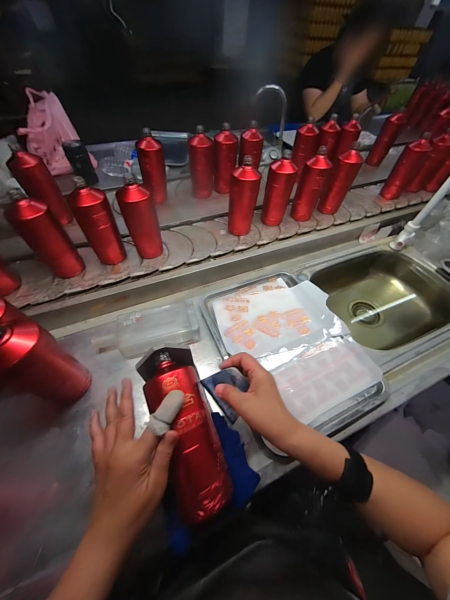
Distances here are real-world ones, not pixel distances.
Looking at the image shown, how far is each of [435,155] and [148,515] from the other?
1302mm

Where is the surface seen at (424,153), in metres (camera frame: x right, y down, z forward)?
(0.727, -0.532, 0.806)

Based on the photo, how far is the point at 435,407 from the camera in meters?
0.953

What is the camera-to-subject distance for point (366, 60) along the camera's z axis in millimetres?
1336

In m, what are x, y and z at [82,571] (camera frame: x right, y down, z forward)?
(-0.144, 0.273, 0.223)

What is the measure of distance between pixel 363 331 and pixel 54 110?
138.6cm

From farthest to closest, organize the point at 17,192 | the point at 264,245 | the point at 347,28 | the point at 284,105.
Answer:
the point at 347,28 > the point at 284,105 > the point at 264,245 > the point at 17,192

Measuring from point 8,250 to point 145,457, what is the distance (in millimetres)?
725

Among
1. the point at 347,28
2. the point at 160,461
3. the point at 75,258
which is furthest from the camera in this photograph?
the point at 347,28

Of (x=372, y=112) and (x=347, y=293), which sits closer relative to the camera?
(x=347, y=293)

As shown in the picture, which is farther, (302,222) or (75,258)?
(302,222)

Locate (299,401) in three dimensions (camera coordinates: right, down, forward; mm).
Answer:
(145, 198, 435)

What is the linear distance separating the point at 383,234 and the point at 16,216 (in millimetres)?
1037

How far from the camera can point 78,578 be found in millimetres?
220

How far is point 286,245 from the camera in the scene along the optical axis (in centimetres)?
70.5

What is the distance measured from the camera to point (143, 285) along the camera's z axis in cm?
56.1

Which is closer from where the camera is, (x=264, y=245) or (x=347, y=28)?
(x=264, y=245)

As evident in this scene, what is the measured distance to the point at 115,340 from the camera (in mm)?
464

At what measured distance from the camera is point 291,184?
2.156ft

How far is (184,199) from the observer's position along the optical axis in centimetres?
86.6

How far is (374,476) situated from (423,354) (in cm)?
37.1

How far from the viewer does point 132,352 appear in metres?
0.468

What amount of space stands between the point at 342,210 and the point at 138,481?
37.32 inches
